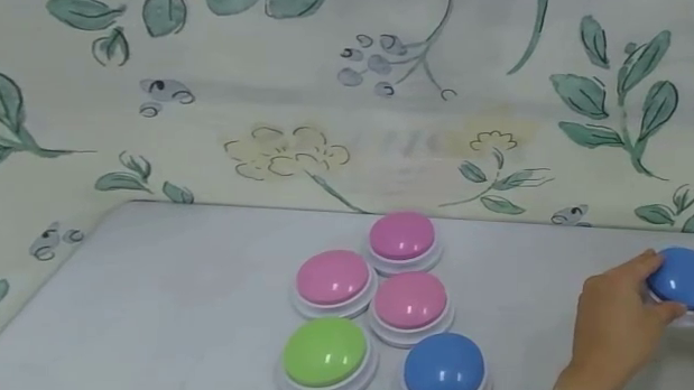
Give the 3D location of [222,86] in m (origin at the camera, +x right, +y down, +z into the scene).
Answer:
(-0.117, -0.120, 0.589)

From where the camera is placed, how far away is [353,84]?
0.549 metres

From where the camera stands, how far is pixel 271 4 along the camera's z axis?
49.6 centimetres

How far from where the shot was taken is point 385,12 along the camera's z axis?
48.1cm

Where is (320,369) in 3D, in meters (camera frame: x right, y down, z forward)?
(-0.020, 0.173, 0.536)

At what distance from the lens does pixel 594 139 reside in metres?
0.528

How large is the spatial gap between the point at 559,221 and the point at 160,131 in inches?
17.93

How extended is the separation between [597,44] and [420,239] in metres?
0.308

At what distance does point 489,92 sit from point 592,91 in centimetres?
10.1

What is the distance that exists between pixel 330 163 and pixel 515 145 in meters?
0.209

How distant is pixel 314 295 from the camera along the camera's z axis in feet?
1.972

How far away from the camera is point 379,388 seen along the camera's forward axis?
0.520 m

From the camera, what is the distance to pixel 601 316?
16.02 inches

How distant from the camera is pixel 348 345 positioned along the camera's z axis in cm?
54.3

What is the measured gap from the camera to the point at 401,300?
57.7cm

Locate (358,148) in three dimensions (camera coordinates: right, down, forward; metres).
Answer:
(0.013, -0.056, 0.615)
